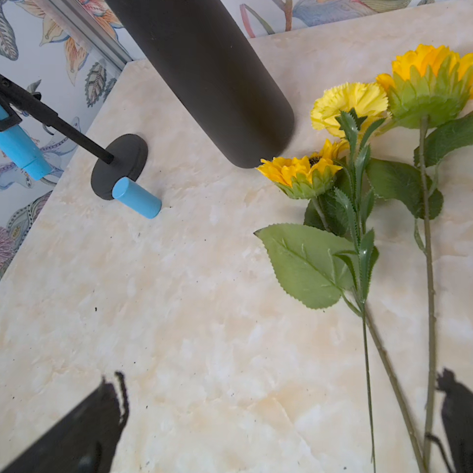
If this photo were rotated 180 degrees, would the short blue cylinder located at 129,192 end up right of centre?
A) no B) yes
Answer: B
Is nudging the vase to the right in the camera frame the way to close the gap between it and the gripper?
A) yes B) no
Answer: A
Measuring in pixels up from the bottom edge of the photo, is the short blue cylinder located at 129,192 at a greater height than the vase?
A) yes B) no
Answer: B
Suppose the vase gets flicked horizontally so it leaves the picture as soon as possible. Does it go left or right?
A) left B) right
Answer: A
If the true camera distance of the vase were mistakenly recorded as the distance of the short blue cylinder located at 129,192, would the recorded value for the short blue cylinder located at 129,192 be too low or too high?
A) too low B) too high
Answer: A
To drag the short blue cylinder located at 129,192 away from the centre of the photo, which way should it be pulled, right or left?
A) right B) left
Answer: B
